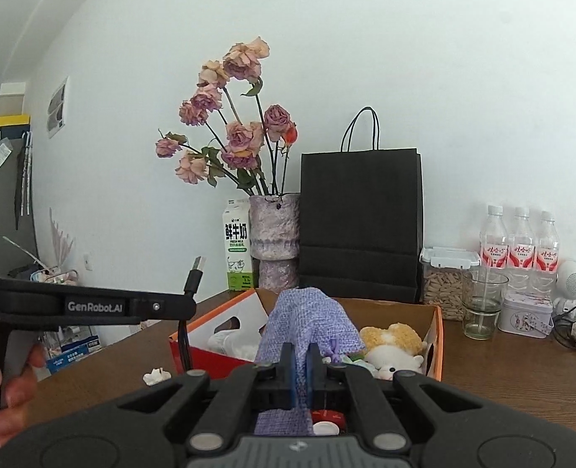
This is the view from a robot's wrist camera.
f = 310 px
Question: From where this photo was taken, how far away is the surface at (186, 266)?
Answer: Approximately 104.0cm.

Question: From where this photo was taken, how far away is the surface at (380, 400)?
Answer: Approximately 6.7cm.

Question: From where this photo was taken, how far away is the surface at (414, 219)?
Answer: Approximately 53.9cm.

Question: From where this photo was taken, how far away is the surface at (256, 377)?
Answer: Approximately 8.8cm.

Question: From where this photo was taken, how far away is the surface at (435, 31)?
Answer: Approximately 55.9cm.

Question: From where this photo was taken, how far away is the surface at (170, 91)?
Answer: Approximately 98.7cm.

